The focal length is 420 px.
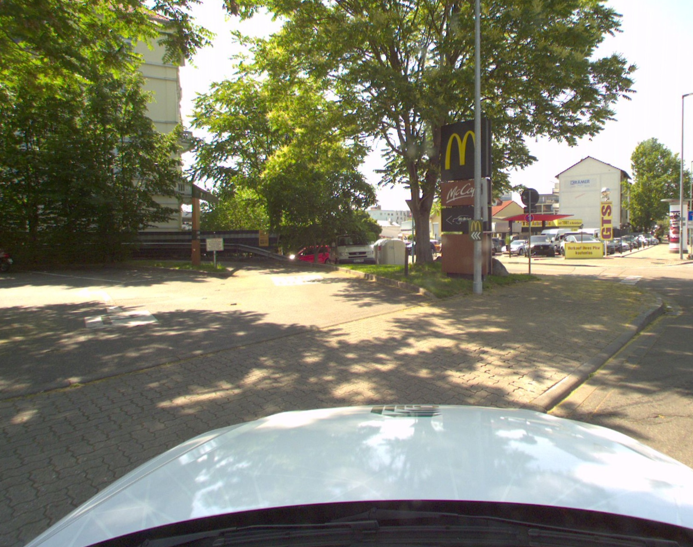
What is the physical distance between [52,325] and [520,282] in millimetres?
10479

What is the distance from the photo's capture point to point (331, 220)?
1893 centimetres

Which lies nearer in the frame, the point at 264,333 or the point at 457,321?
the point at 264,333

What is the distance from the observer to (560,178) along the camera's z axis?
7029 cm

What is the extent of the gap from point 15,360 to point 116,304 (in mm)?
4477

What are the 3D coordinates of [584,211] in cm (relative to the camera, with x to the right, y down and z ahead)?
(4212, -1065, 6812)

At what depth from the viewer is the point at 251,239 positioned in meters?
22.9

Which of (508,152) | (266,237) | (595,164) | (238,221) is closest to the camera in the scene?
(508,152)

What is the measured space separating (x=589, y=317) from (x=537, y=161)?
654 centimetres

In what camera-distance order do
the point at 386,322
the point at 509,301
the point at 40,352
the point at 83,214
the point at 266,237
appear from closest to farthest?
the point at 40,352, the point at 386,322, the point at 509,301, the point at 83,214, the point at 266,237

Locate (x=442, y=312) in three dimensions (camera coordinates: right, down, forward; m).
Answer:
(1.79, 0.70, 7.46)

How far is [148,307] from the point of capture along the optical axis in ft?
29.1

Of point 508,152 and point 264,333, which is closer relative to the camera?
point 264,333

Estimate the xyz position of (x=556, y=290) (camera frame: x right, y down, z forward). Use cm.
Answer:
(537, 44, 1003)

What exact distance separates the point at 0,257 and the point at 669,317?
68.1 ft

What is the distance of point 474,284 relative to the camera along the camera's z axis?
32.0ft

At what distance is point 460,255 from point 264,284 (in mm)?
5612

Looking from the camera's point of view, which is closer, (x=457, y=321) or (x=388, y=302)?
(x=457, y=321)

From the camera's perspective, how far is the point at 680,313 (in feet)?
25.5

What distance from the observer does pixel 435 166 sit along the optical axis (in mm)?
12748

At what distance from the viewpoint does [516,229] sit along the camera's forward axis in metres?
53.3

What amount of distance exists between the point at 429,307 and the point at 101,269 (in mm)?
14476

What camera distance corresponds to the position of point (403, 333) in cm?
610
